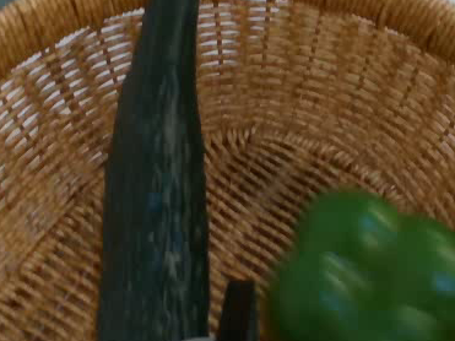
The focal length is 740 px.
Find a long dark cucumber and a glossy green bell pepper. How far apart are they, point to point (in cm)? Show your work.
Long dark cucumber: at (153, 210), depth: about 23.5 cm
Glossy green bell pepper: at (391, 302), depth: about 23.0 cm
Gap across the image: about 8.0 cm
Depth gap = 23.5 - 23.0 = 0.5 cm
Distance = sqrt(gap across the image^2 + depth gap^2) = sqrt(8.0^2 + 0.5^2) = 8.0 cm
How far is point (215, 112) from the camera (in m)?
0.338
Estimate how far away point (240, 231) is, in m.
0.316
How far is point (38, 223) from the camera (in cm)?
31.6
